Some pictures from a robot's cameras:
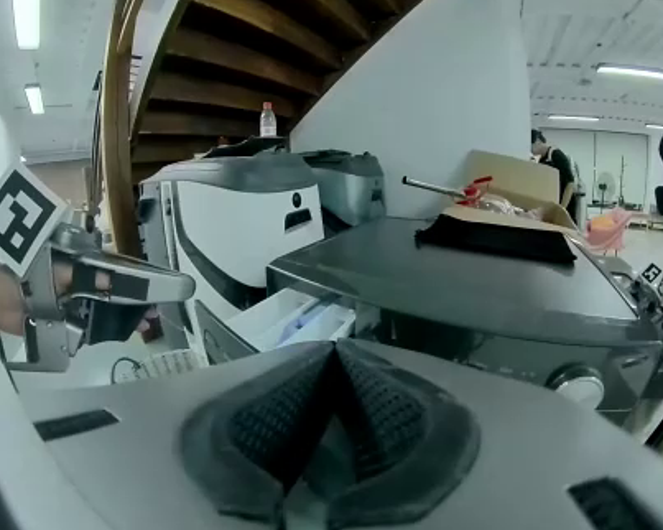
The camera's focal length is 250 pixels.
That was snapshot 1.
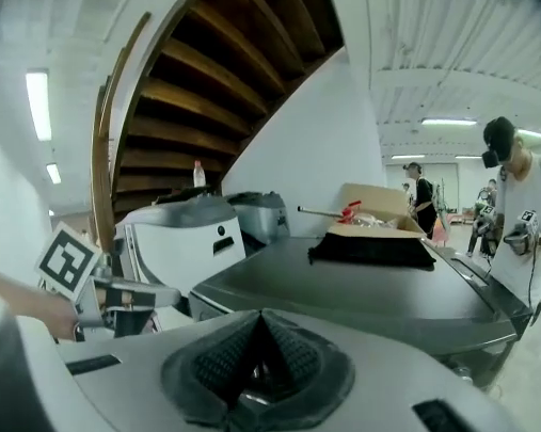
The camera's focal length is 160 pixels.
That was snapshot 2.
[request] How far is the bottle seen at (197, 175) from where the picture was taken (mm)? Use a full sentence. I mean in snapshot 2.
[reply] Along the camera's viewing axis, the bottle seen at (197, 175) is 856 mm out.
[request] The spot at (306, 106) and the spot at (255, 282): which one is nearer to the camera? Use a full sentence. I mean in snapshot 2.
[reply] Of the spot at (306, 106) and the spot at (255, 282), nearest the camera position is the spot at (255, 282).
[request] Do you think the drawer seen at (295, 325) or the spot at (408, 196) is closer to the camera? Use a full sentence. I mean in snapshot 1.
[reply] Between the drawer seen at (295, 325) and the spot at (408, 196), the one more in the foreground is the drawer seen at (295, 325).
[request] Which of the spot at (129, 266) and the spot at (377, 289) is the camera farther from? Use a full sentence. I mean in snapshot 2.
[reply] Comparing the spot at (377, 289) and the spot at (129, 266), the more distant object is the spot at (129, 266).
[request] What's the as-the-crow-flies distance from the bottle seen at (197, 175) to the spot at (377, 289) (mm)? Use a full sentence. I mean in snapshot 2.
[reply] Between the bottle seen at (197, 175) and the spot at (377, 289), the distance is 933 mm.
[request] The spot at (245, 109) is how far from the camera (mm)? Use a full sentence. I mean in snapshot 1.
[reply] In camera coordinates, the spot at (245, 109) has a depth of 1439 mm.
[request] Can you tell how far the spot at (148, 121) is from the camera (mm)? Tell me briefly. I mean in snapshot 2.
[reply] The depth of the spot at (148, 121) is 941 mm.
